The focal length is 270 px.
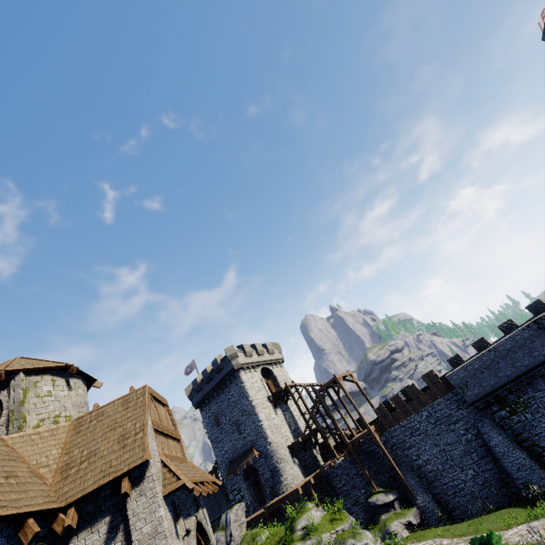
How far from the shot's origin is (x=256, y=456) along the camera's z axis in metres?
30.7

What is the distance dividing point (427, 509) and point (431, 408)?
801 cm

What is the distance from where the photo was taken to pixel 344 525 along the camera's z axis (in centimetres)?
1333

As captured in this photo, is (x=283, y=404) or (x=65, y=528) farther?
(x=283, y=404)

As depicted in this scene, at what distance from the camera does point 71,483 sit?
871 cm

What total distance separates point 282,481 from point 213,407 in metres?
12.9

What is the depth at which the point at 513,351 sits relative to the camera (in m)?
22.1

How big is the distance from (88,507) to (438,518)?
27408 millimetres

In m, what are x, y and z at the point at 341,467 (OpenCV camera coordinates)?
(7.10, 20.16, 28.23)

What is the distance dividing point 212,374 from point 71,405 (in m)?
26.8

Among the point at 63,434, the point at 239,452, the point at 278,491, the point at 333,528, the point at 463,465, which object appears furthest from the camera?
the point at 239,452

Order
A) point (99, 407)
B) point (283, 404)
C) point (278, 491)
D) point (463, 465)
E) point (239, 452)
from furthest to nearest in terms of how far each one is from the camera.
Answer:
point (283, 404), point (239, 452), point (278, 491), point (463, 465), point (99, 407)

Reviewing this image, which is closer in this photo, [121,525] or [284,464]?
[121,525]

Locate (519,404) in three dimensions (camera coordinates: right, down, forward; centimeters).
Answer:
(1966, 1049, 2173)

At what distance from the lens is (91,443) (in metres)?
9.94

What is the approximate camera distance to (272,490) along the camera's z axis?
29.8m

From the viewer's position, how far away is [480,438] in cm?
2281

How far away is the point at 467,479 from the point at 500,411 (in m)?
6.43

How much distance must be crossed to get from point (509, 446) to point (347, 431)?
54.6ft

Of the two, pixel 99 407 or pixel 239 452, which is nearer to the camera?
pixel 99 407

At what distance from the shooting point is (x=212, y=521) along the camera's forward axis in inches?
1422

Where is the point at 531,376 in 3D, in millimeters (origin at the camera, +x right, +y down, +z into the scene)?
(20503, 8248, 21547)

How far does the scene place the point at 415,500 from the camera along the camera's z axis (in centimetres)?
2391
